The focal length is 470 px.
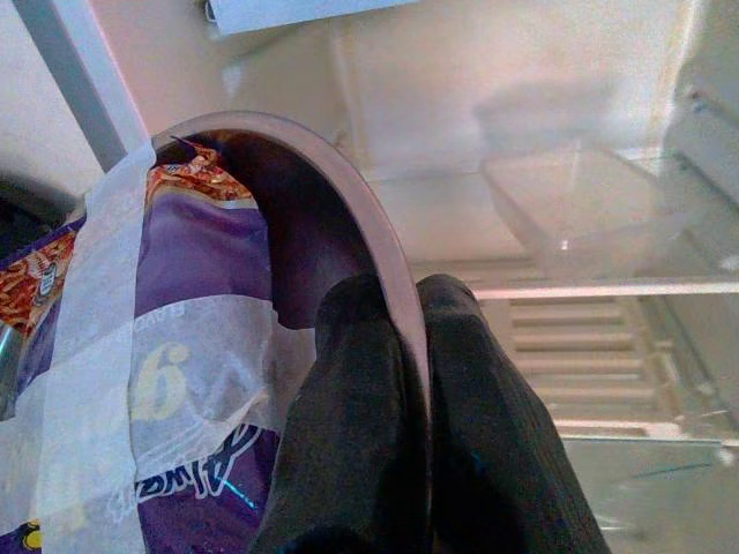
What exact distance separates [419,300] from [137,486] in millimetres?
65

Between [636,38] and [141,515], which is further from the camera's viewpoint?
[636,38]

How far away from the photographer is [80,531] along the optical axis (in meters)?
0.093

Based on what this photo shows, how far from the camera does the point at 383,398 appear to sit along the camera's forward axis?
6.1 centimetres

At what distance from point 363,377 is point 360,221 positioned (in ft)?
0.105

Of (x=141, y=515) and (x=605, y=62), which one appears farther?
(x=605, y=62)

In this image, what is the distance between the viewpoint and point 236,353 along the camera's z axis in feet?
0.313

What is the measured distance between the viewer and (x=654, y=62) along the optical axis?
0.402 metres

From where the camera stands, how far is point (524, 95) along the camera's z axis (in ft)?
1.432

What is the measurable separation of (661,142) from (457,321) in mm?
449

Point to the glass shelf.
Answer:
(465, 236)

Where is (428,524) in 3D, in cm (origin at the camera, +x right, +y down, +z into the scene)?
(0.8, 3.5, 6.5)

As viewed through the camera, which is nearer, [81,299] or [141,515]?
[141,515]

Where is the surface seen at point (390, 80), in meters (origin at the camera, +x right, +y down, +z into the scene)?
(0.020, -0.187, 0.453)

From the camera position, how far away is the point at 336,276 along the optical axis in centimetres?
12.2

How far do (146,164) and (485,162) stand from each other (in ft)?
1.283

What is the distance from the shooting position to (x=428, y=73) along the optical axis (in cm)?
44.3

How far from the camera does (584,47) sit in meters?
0.406
